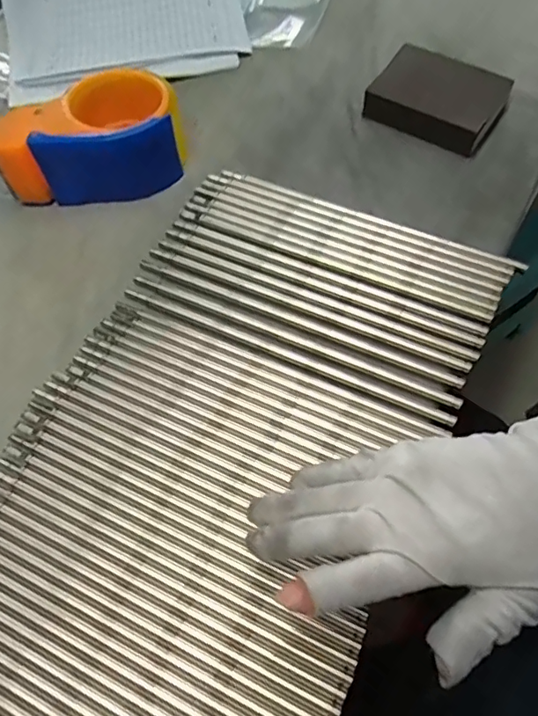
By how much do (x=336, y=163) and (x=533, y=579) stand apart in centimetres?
32.7

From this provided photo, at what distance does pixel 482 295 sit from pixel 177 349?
20.9 cm

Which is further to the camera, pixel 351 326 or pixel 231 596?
pixel 351 326

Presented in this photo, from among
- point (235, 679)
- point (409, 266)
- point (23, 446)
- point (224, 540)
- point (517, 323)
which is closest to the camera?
point (235, 679)

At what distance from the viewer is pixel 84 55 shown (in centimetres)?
49.5

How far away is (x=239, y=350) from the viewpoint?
0.349 metres

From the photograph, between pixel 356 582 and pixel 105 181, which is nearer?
pixel 356 582

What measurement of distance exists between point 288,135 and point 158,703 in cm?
41.2

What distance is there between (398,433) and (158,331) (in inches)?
6.79

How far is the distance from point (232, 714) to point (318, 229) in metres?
0.309

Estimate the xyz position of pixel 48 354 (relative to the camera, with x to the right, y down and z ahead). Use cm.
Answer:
(-15.2, -0.3, 36.0)

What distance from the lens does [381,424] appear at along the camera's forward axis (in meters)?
0.321

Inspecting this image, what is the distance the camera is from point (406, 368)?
0.339m

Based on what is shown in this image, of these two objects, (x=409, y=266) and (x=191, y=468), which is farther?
(x=409, y=266)

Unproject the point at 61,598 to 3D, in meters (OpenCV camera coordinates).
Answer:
(-0.116, 0.134, 0.289)

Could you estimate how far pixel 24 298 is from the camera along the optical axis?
0.385 metres

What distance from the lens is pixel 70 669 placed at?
0.896 feet

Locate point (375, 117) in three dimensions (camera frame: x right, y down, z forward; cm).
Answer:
(8.9, -20.2, 44.1)

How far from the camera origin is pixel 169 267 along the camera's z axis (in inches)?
15.18

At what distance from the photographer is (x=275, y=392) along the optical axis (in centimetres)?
33.3

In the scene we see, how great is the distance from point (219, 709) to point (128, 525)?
0.106m

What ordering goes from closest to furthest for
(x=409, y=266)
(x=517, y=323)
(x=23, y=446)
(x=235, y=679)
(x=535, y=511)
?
(x=535, y=511)
(x=235, y=679)
(x=23, y=446)
(x=409, y=266)
(x=517, y=323)

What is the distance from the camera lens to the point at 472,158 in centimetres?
41.7
